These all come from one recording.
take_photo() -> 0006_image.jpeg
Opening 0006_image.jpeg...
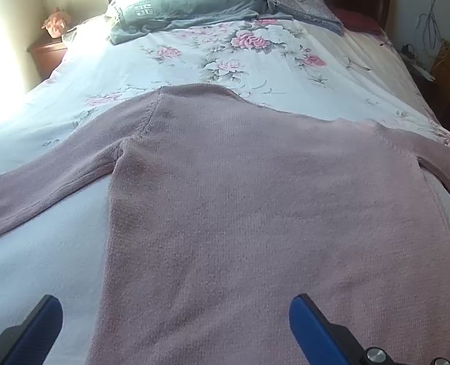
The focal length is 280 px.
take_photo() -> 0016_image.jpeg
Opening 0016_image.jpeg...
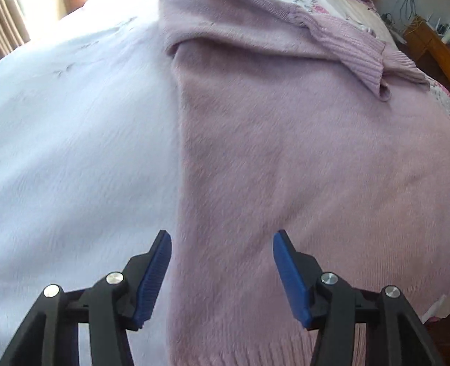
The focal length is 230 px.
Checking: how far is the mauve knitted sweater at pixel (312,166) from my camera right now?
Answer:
18.1 cm.
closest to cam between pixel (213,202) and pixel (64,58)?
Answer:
Pixel (213,202).
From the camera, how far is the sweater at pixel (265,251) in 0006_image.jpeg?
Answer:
27.0 cm.
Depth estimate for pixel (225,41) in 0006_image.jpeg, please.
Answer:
95.0 cm.
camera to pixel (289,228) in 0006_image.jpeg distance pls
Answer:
28.4 cm.
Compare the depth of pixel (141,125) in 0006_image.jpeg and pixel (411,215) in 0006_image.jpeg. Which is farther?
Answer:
Pixel (141,125) in 0006_image.jpeg.
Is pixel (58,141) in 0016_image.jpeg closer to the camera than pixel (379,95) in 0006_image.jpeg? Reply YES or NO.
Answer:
YES.
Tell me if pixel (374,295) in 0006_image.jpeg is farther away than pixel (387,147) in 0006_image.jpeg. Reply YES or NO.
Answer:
NO.
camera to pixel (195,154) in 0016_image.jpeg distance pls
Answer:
16.3 cm.
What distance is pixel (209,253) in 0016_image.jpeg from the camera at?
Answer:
14.3 cm.
